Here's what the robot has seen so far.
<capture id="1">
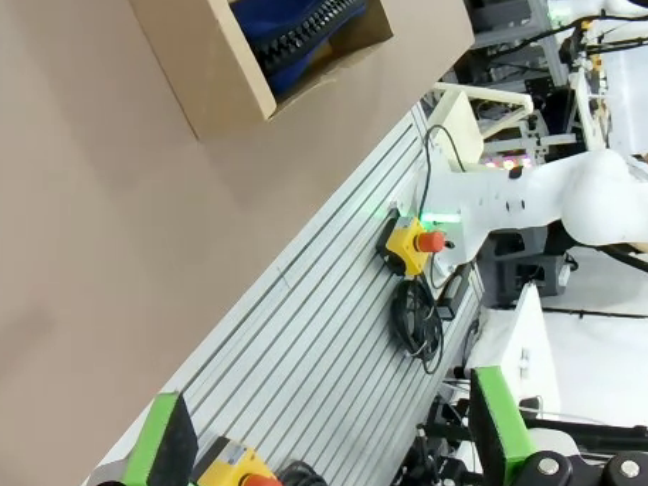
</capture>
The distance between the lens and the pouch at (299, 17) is 38.8 cm.
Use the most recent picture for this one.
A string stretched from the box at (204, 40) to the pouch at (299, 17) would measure 8.1 cm.
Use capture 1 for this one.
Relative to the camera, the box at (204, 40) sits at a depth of 36.0 cm.
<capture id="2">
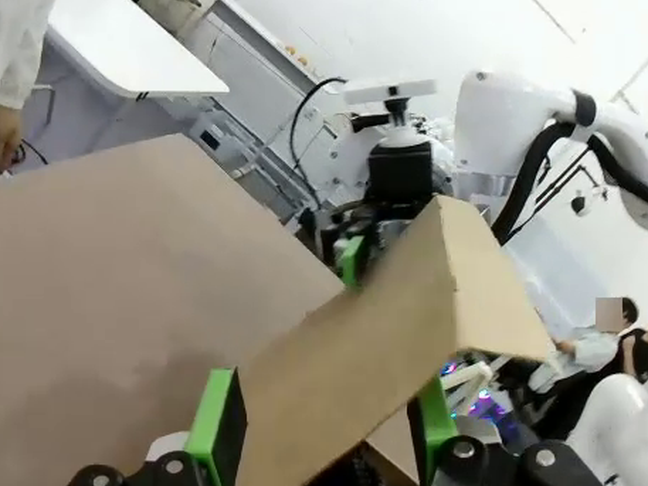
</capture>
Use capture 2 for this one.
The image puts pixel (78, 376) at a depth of 33.6 cm.
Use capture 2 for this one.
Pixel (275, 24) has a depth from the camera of 356.6 cm.
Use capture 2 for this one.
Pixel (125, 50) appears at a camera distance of 90.8 cm.
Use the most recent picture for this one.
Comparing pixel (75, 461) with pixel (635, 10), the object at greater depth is pixel (635, 10).
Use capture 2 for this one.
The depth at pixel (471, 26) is 349.4 cm.
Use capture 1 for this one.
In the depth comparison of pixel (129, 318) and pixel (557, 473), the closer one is pixel (557, 473).
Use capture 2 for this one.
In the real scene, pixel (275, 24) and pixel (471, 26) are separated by 145.2 cm, point to point.
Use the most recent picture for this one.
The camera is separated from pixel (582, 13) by 340.0 cm.
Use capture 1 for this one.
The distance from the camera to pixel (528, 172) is 86.3 cm.
